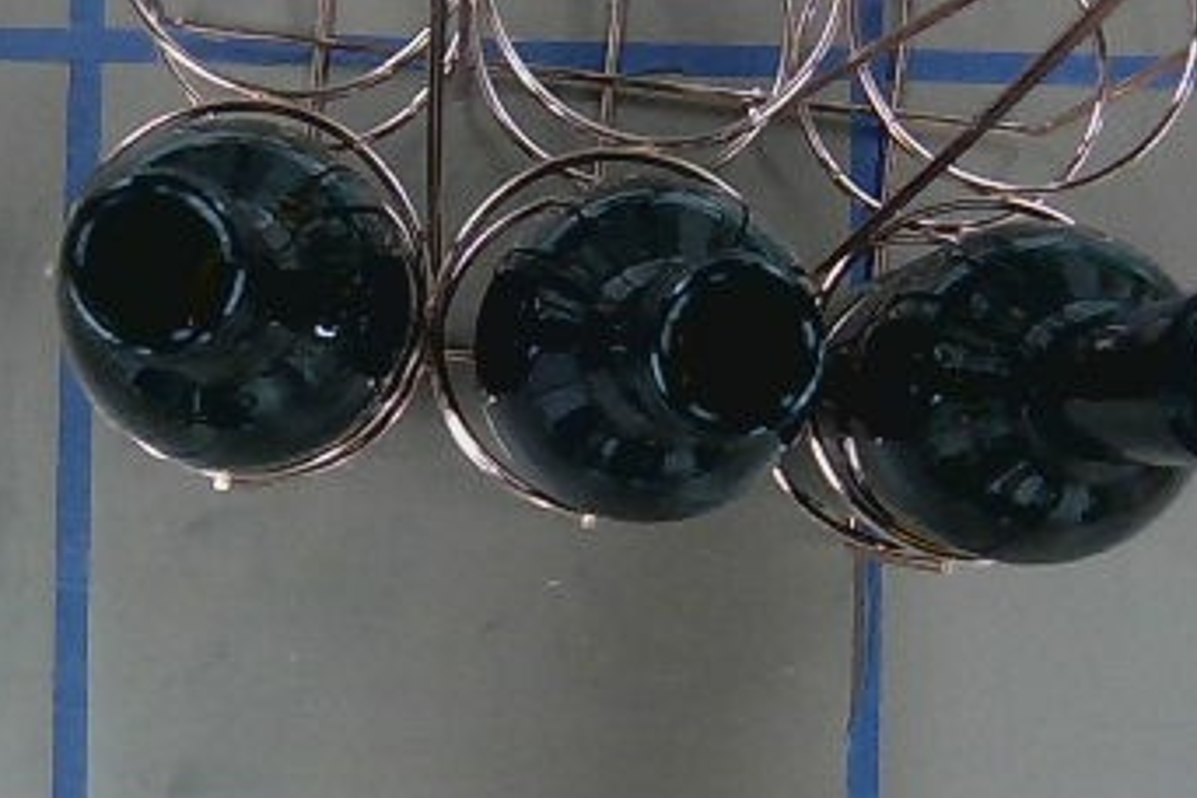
width of the near-black wine bottle at pixel (243, 309): 7.0 cm
distance camera to the near-black wine bottle at pixel (243, 309): 23.2 cm
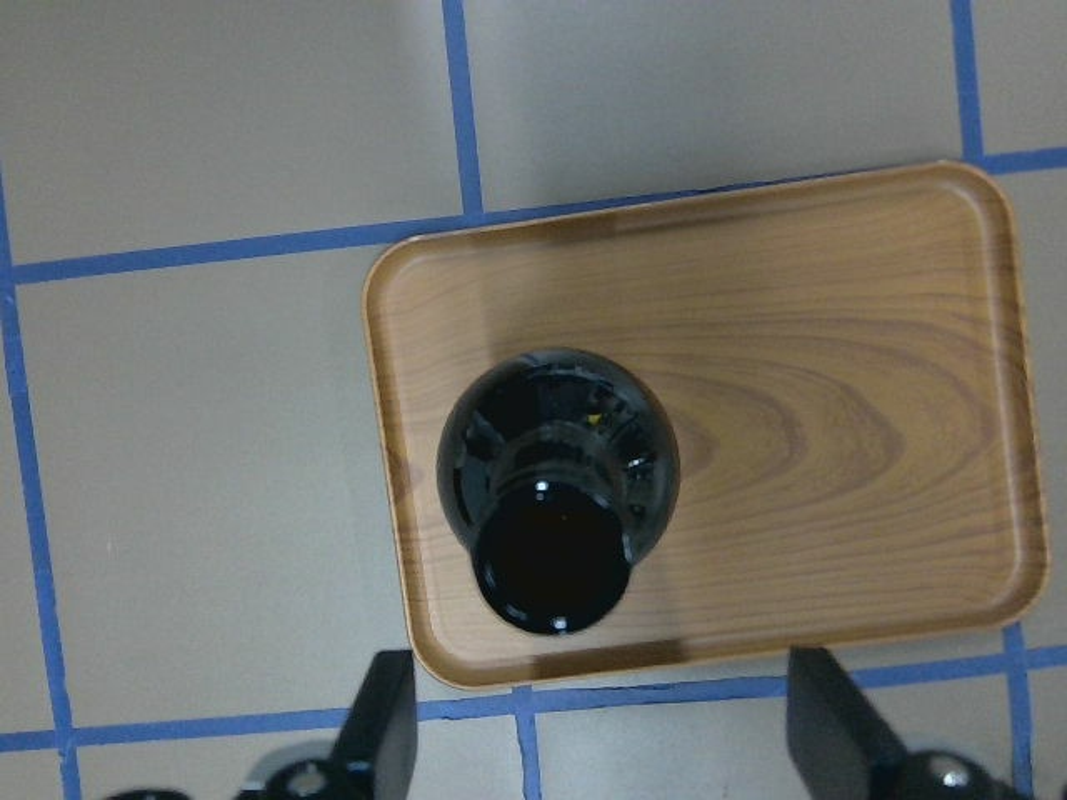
width of the wooden tray: 31.3 cm
distance camera to the bottle: 19.1 cm
